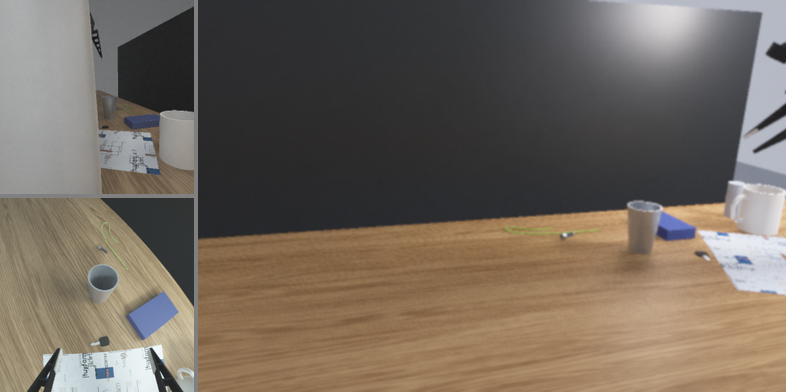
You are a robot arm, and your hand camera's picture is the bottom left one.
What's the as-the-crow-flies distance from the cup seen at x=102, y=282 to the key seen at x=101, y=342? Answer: 147 millimeters.
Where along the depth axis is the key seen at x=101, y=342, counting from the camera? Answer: 362 millimeters.
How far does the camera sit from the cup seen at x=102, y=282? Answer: 396 millimeters.
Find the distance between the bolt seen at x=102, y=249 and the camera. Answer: 468 millimeters.
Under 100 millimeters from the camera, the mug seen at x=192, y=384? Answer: No.
